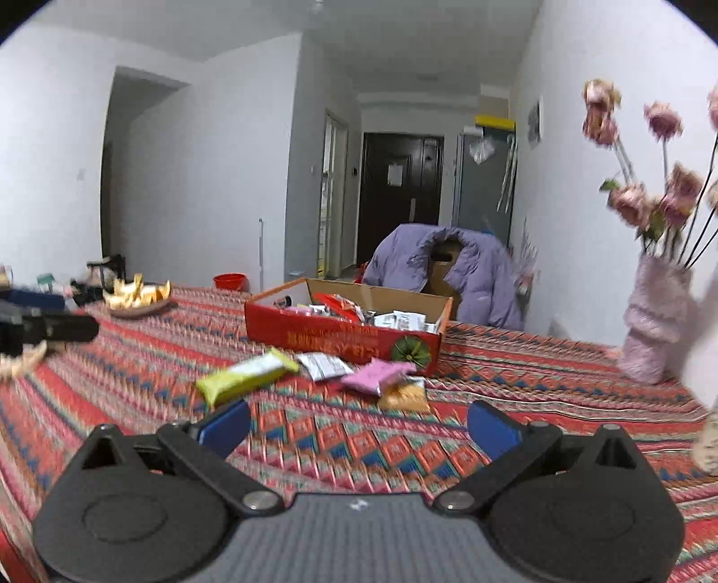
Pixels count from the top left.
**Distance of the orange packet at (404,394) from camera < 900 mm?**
yes

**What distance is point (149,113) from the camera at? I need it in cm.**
275.7 cm

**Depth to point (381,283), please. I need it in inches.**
55.8 in

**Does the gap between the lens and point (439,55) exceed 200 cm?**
yes

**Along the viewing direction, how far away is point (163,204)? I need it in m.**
3.079 m

